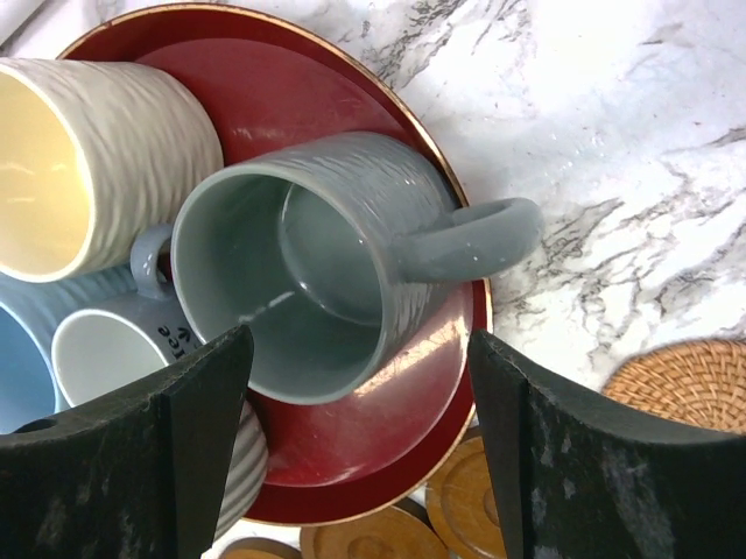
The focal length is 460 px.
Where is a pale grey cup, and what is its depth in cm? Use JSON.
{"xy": [330, 243], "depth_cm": 21.5}
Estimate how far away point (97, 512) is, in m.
0.07
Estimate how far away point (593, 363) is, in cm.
23.3
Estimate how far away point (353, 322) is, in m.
0.22
